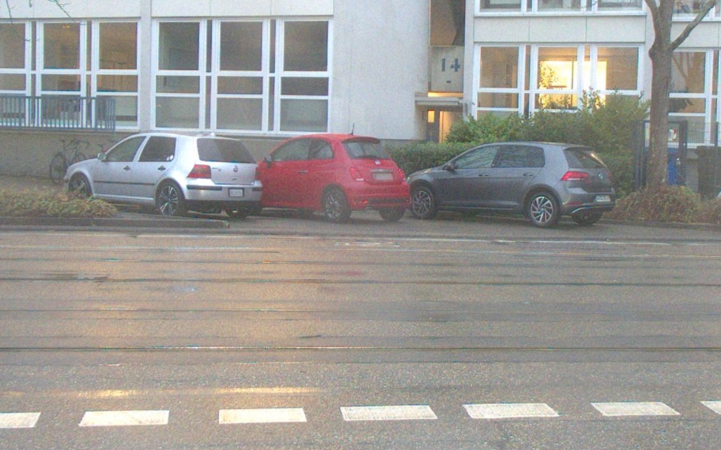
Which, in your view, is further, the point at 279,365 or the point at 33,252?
the point at 33,252

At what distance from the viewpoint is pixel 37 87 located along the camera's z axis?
27.8m

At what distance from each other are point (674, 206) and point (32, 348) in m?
14.5

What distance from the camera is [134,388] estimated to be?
598 cm

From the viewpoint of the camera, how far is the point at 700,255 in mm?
13348

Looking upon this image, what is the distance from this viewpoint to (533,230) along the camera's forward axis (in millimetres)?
16333

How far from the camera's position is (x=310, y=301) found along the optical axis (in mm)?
8813

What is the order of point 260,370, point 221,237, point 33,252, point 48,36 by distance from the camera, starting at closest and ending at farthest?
point 260,370, point 33,252, point 221,237, point 48,36

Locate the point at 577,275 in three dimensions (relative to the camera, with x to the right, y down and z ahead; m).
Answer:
(2.36, 0.52, 10.83)

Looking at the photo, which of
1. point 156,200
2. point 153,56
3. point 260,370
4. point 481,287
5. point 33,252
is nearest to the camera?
point 260,370

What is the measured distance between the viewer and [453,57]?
31.8m

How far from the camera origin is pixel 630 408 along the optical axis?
18.9 ft

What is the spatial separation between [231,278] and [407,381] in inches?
173

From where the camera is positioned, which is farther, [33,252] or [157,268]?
[33,252]

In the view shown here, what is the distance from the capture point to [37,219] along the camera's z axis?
1509cm

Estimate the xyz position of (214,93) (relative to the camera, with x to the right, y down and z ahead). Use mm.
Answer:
(-3835, -3293, 26141)

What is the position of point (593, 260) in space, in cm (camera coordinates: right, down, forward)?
(290, 43, 1237)

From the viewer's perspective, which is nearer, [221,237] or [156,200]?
[221,237]

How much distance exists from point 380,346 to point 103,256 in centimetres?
552

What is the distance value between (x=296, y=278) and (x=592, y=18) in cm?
2163

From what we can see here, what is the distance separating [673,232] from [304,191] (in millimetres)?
6391

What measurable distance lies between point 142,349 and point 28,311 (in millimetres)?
1795

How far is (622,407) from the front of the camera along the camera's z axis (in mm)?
5771
